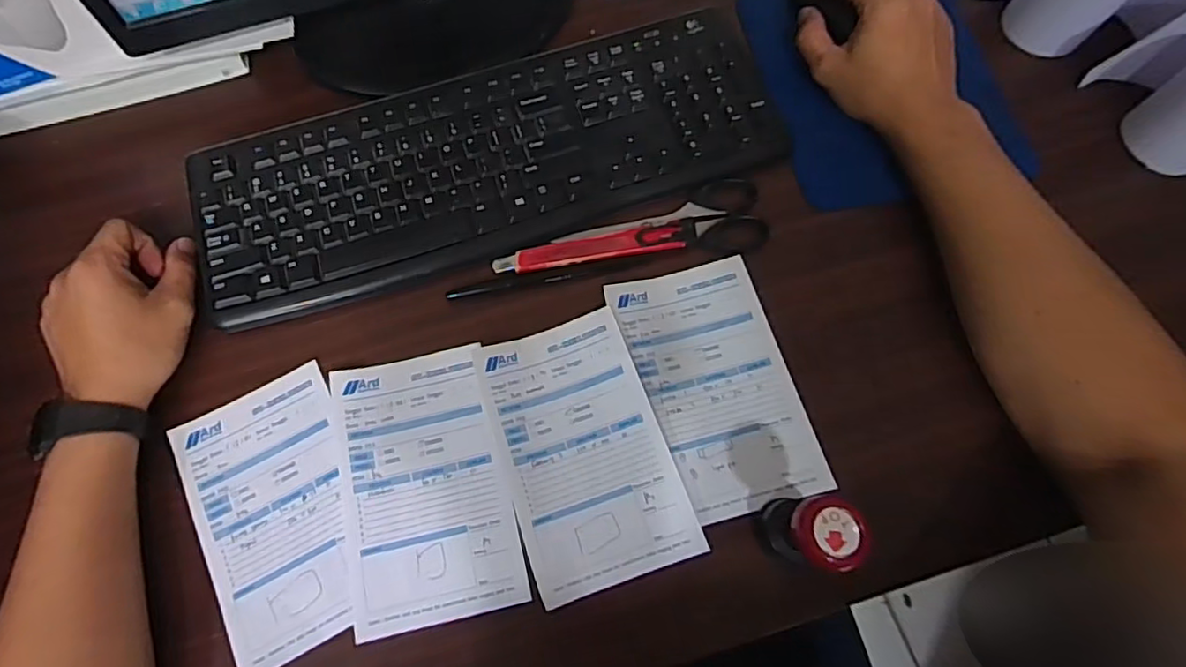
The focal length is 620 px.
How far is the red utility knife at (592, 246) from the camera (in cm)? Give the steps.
Opposite edges: (491, 265), (694, 233)
Real span parallel to the image plane ≈ 14.5 cm
Span in pixels = sqrt((694 - 491)^2 + (265 - 233)^2) = 206 px
Depth = focal length * real span / span in pixels = 620 * 14.5 / 206 = 43.6 cm
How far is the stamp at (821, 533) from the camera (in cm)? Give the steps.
Opposite edges: (761, 532), (870, 532)
Real span parallel to the image plane ≈ 5.9 cm
Span in pixels = 870 - 761 = 109 px
Depth = focal length * real span / span in pixels = 620 * 5.9 / 109 = 33.6 cm
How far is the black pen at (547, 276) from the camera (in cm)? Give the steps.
Opposite edges: (445, 293), (640, 263)
Real span parallel to the image plane ≈ 13.9 cm
Span in pixels = sqrt((640 - 445)^2 + (293 - 263)^2) = 197 px
Depth = focal length * real span / span in pixels = 620 * 13.9 / 197 = 43.7 cm
